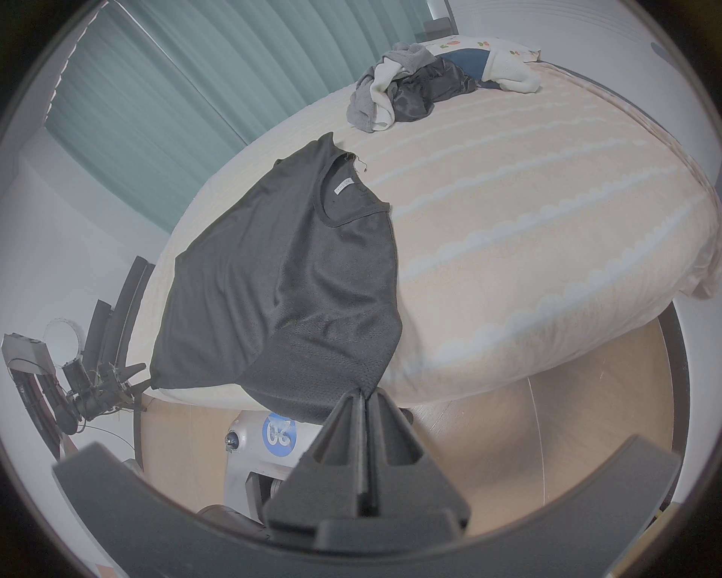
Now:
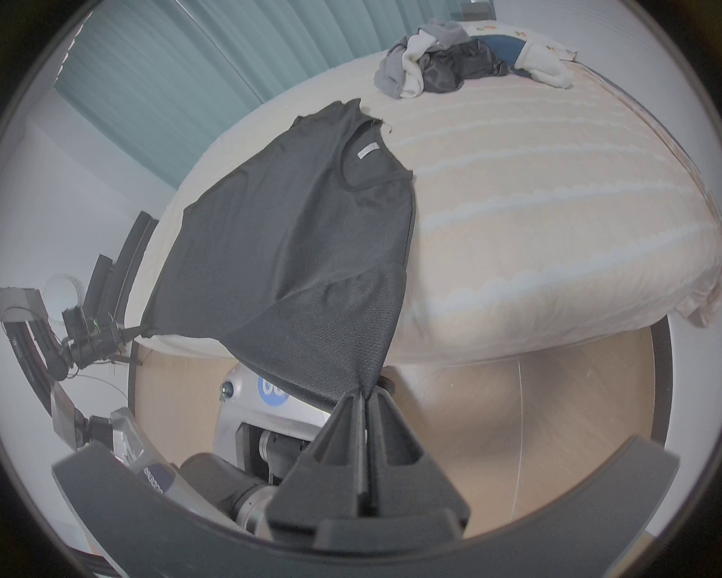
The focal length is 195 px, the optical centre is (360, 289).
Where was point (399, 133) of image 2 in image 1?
[375, 170]
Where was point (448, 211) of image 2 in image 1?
[430, 254]
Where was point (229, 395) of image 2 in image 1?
[235, 446]
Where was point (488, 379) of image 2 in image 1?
[500, 400]
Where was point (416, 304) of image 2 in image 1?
[406, 361]
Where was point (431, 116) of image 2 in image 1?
[405, 148]
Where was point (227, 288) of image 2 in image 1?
[219, 347]
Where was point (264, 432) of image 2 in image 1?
[274, 481]
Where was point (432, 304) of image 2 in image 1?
[422, 359]
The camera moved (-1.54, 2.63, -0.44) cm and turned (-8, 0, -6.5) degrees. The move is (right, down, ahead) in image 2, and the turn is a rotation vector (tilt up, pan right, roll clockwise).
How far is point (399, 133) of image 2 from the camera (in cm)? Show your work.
Same point in image 1: (375, 170)
Lens distortion: too large to triangulate
Depth by eye ~ 23.8 cm
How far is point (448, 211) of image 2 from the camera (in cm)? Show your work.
Same point in image 1: (430, 254)
Lens distortion: too large to triangulate
Depth by eye ~ 16.6 cm
